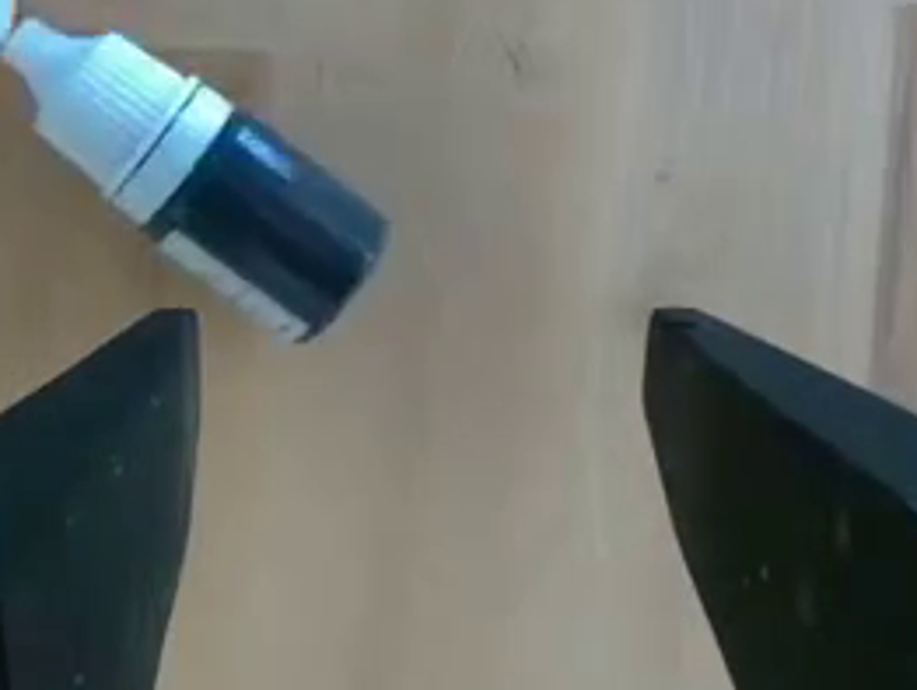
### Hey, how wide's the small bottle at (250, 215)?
1.7 centimeters

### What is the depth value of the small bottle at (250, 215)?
12.7 centimeters

